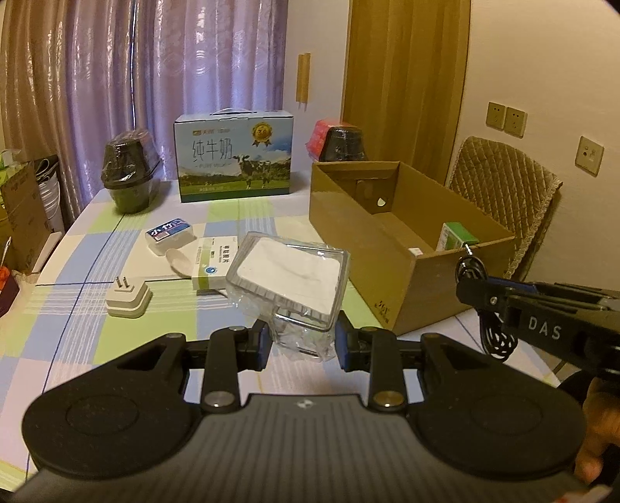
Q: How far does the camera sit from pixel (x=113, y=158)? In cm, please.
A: 51.4 centimeters.
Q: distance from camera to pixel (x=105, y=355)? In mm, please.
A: 294 millimeters.
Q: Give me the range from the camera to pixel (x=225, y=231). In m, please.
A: Maybe 0.572 meters.
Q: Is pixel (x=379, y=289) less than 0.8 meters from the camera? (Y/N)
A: Y
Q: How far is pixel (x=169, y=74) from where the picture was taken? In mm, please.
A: Close to 1225 millimeters.
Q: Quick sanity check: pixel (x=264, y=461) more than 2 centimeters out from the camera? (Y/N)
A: Y
